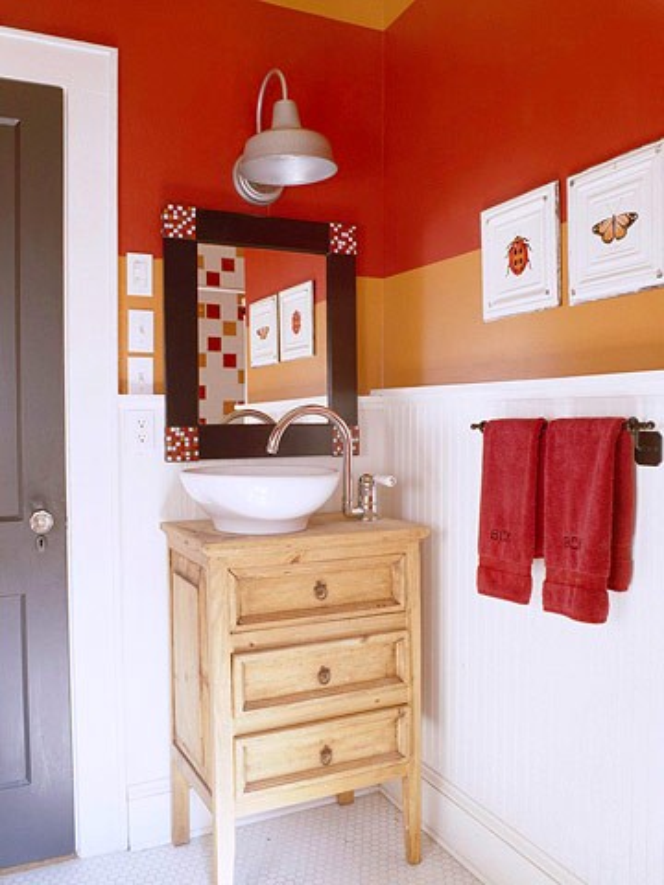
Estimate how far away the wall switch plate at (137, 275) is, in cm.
222.1
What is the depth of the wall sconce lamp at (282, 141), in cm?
210.5
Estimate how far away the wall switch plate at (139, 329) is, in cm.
222.7
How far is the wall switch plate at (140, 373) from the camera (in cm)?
223.0
